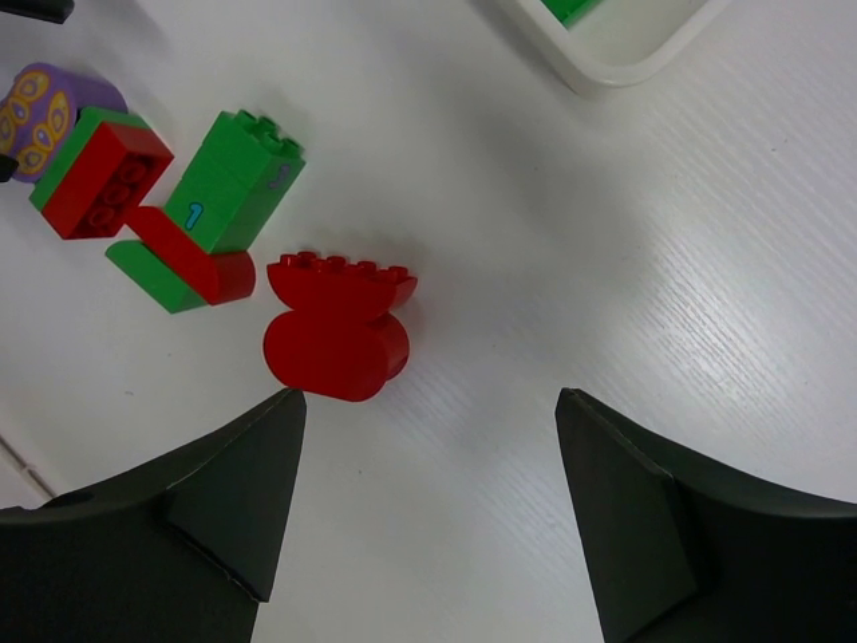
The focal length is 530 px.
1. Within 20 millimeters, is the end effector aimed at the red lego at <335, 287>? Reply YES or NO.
NO.
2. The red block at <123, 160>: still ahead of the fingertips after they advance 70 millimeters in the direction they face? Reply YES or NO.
YES.
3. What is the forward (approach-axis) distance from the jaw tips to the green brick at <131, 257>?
115 millimeters.
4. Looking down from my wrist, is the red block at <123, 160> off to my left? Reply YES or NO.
YES.
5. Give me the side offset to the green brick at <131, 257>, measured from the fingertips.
Left 147 millimeters.
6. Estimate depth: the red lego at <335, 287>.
233 millimeters.
